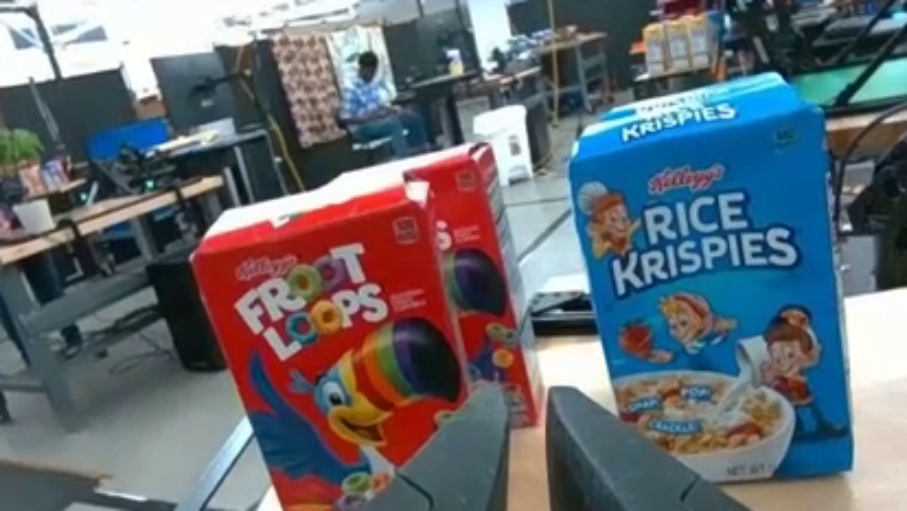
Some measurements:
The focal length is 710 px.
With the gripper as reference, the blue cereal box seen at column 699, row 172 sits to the right.
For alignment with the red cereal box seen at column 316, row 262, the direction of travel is left.
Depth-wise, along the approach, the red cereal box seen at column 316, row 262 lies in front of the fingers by 10.7 centimeters.
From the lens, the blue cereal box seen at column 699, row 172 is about 21.0 centimeters away.
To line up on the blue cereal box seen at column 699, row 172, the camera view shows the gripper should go up.
